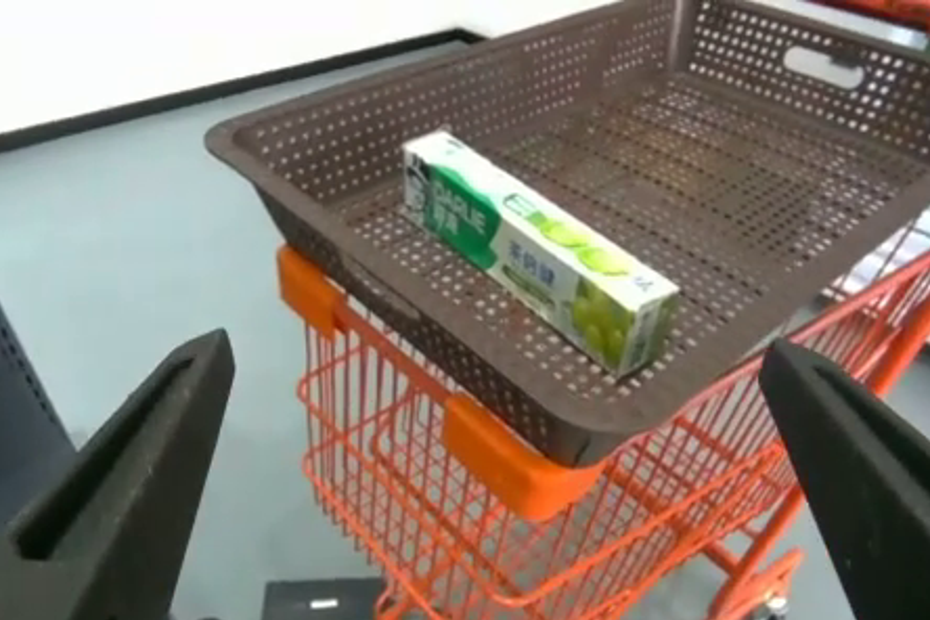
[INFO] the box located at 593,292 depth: 39.6 cm
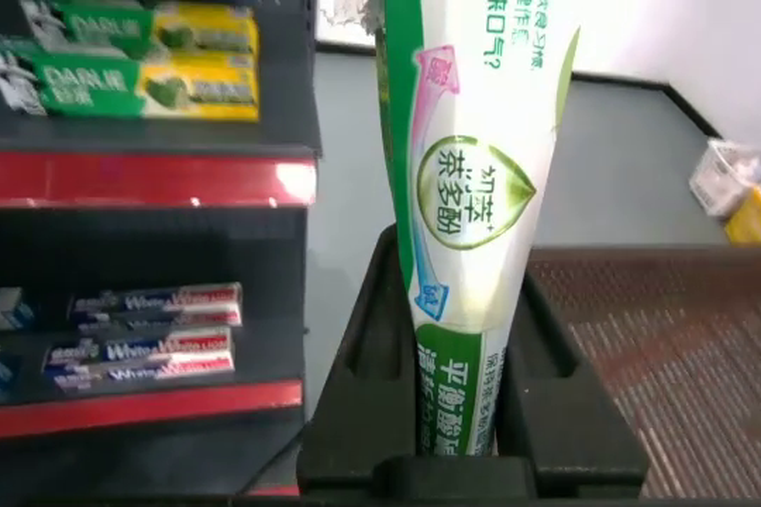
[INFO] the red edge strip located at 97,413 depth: 64.8 cm
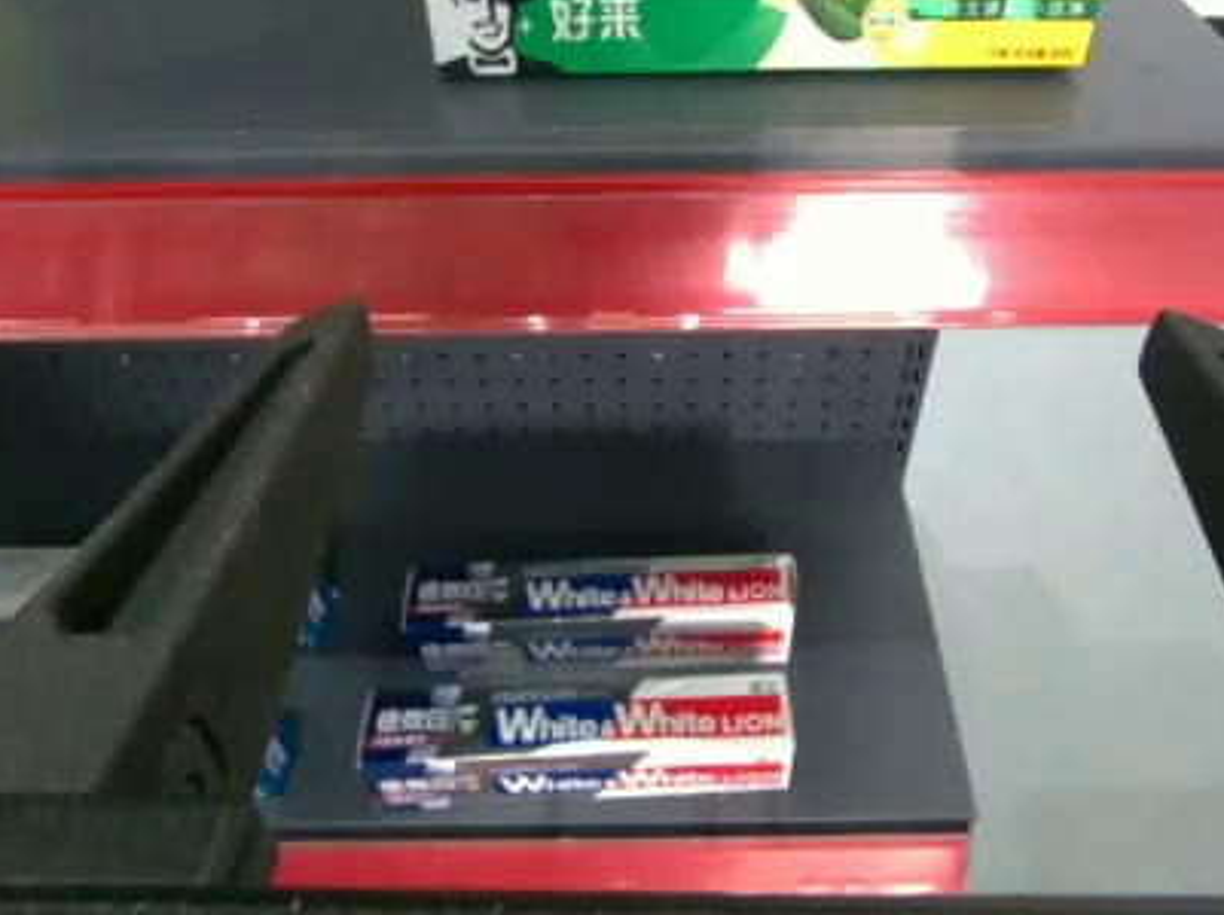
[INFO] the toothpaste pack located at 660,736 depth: 53.4 cm
